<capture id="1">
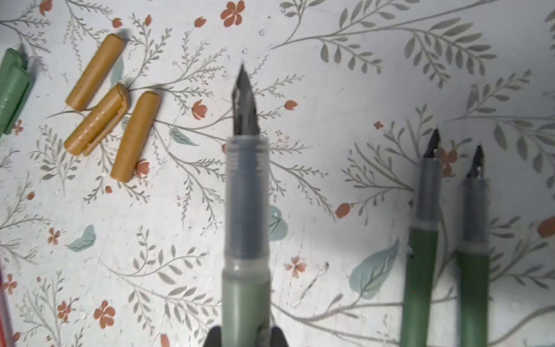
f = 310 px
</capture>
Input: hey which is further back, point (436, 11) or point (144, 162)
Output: point (144, 162)
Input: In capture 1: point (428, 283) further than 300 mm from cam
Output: no
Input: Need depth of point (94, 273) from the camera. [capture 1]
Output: 204 mm
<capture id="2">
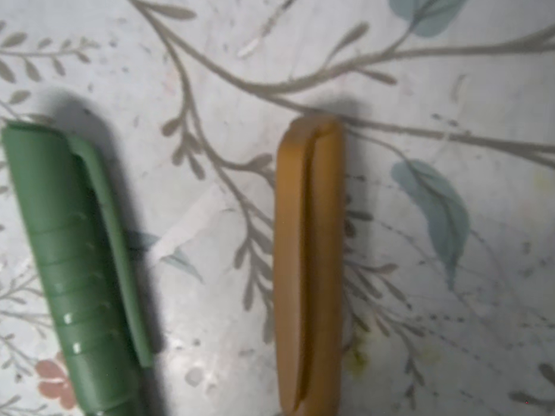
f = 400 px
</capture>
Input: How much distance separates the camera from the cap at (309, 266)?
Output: 76 mm
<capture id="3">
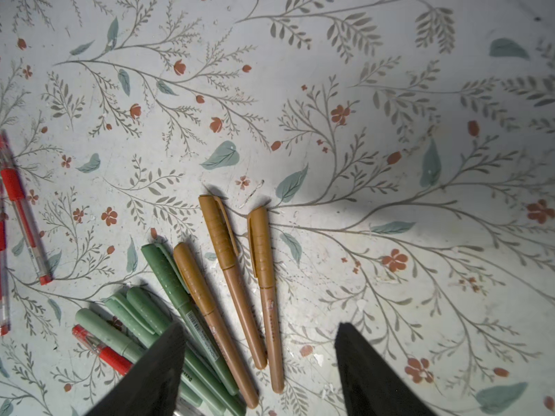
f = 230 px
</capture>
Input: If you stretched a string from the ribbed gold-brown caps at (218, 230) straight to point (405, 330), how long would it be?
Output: 154 mm
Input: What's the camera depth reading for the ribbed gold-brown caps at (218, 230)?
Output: 182 mm
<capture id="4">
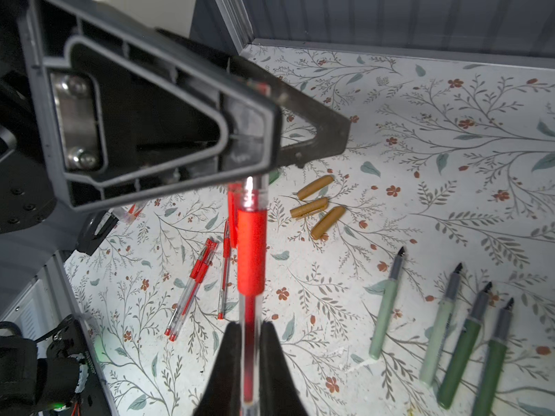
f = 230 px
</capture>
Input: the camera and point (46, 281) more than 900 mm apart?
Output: no
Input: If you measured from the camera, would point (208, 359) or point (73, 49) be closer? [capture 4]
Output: point (73, 49)
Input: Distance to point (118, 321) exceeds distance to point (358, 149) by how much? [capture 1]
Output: 27 mm
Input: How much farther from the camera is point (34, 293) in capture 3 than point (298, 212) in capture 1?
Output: 54 mm
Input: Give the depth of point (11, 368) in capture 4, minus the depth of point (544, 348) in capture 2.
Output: 188 mm
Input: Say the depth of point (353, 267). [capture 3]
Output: 178 mm
